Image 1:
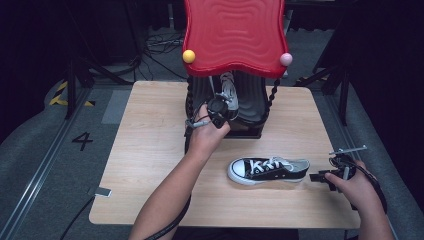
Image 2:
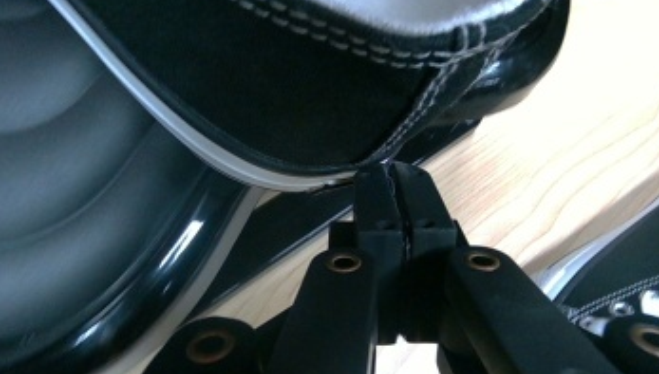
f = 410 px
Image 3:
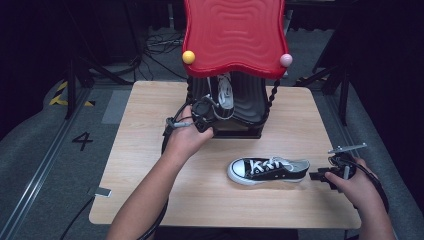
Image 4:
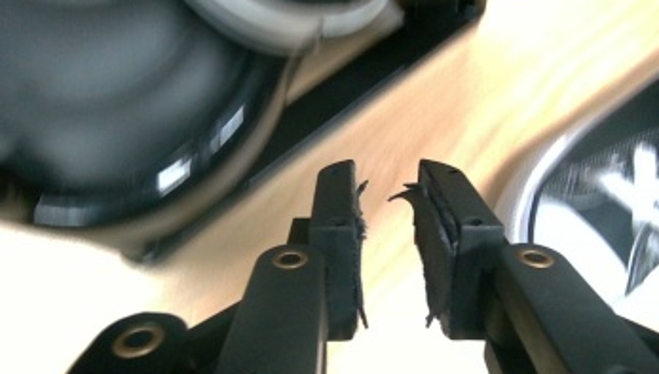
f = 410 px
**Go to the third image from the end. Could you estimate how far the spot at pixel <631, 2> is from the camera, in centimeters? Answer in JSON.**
{"value_cm": 33.1}

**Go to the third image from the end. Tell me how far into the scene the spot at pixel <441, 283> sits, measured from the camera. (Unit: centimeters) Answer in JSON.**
{"value_cm": 8.7}

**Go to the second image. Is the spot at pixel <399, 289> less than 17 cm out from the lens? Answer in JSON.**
{"value": true}

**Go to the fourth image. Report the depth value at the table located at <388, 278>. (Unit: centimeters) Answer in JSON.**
{"value_cm": 23.2}

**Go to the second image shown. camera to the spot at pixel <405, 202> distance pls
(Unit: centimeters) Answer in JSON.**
{"value_cm": 9.6}

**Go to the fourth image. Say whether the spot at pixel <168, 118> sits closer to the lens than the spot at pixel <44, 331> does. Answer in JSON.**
{"value": true}

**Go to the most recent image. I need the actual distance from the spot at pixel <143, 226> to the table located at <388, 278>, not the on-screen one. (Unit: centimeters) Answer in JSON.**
{"value_cm": 13.9}

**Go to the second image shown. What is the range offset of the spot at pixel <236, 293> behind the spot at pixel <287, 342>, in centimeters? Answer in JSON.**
{"value_cm": 15.7}

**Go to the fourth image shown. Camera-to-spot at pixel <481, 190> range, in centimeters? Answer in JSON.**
{"value_cm": 25.0}

